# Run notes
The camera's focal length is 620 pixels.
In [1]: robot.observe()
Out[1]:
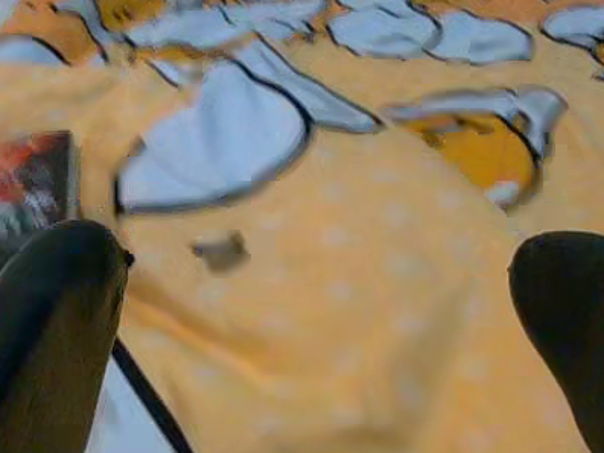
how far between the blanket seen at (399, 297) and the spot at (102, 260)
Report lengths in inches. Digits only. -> 6.4
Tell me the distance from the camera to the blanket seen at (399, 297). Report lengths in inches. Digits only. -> 9.4
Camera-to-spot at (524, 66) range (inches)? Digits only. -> 19.6
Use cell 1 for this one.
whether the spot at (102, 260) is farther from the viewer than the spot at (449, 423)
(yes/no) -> no
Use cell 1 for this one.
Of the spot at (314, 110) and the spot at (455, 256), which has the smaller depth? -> spot at (455, 256)
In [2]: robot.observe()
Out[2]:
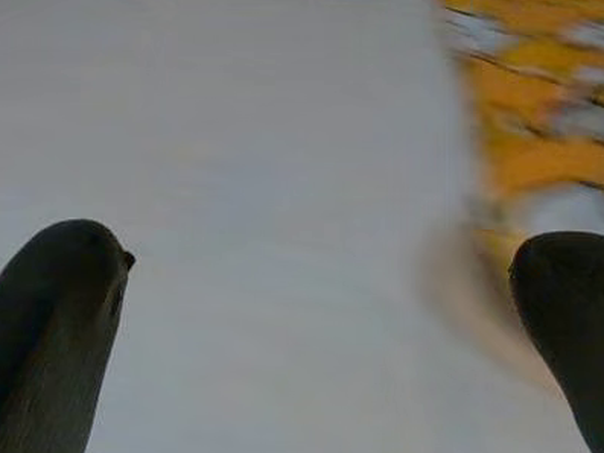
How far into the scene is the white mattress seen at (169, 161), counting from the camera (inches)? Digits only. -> 19.2
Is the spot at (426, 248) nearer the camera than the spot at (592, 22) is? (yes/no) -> yes
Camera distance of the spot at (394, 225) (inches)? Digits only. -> 16.4
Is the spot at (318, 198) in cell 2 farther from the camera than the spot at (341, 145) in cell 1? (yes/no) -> yes
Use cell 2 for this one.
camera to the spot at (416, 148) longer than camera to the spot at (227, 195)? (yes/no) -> yes
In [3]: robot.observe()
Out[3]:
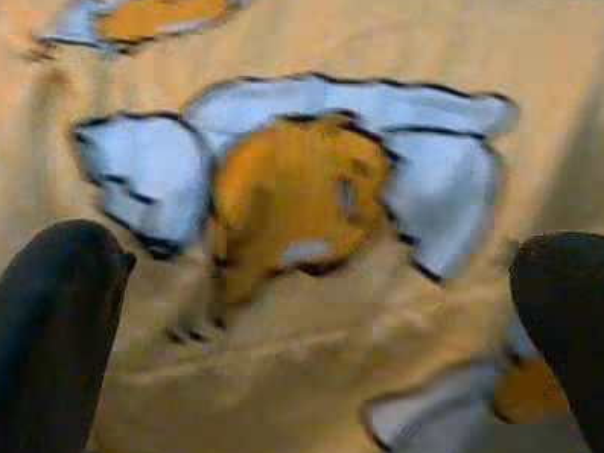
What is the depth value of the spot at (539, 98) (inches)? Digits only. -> 18.2
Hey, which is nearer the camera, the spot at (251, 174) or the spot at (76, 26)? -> spot at (251, 174)
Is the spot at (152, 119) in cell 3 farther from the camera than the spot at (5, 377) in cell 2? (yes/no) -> yes
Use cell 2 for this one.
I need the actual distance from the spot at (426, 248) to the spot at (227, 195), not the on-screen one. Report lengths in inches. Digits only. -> 5.8
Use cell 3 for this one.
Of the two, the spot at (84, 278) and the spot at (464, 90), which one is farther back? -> spot at (464, 90)
